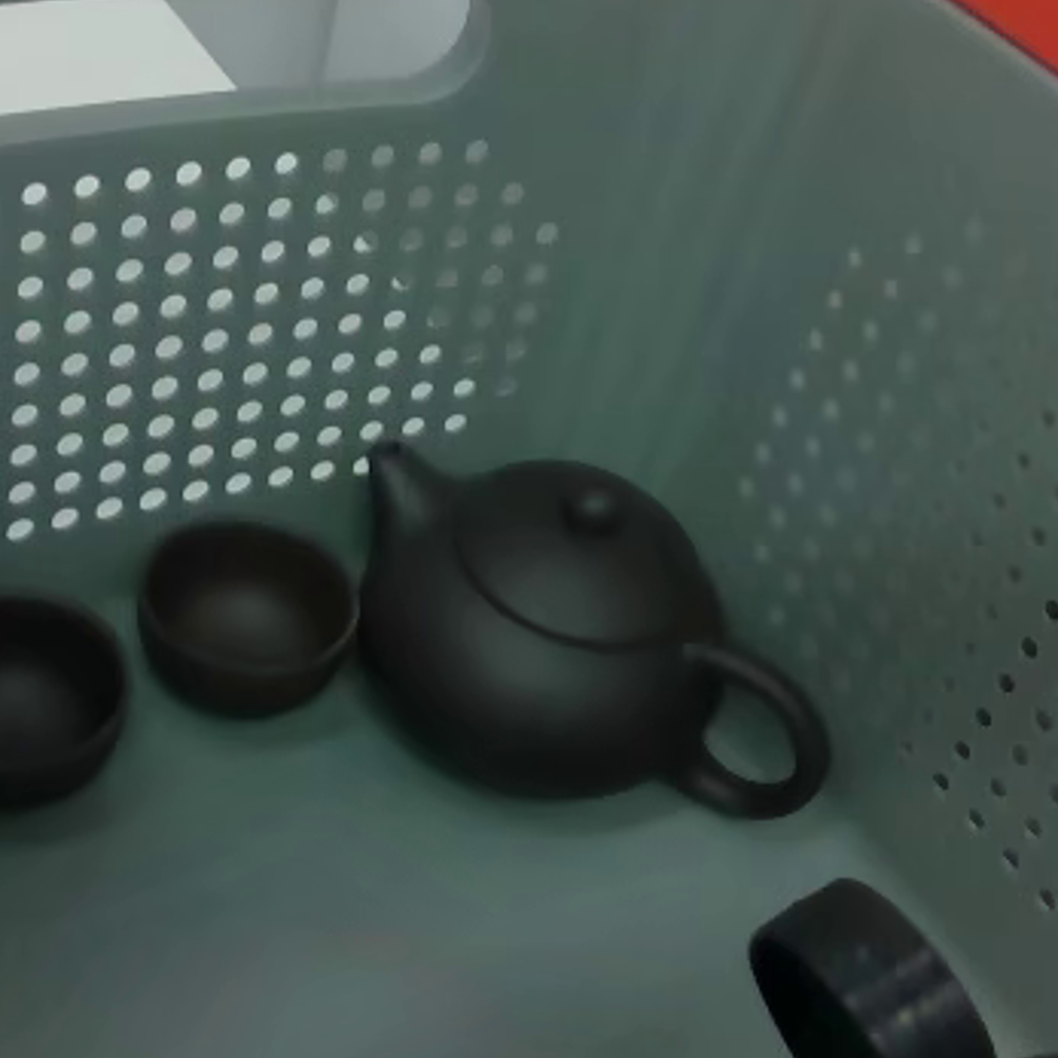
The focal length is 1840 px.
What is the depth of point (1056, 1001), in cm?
36.9
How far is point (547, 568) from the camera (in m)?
0.387
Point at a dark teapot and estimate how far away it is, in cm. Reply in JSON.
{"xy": [544, 647], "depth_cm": 38.2}
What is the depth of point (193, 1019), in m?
0.353
